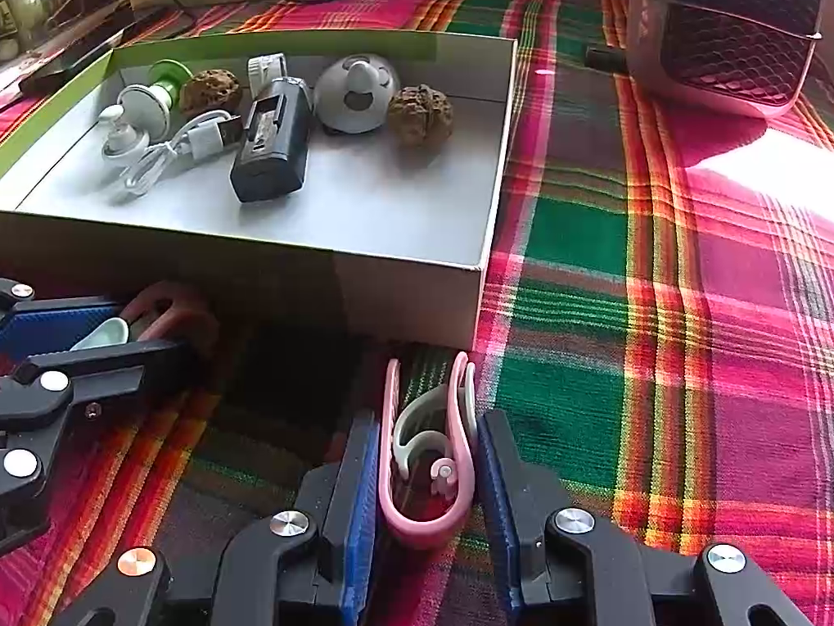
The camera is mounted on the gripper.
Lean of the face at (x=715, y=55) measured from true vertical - 4°
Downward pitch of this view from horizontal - 52°
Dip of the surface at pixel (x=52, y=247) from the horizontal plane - 90°
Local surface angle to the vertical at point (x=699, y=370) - 90°
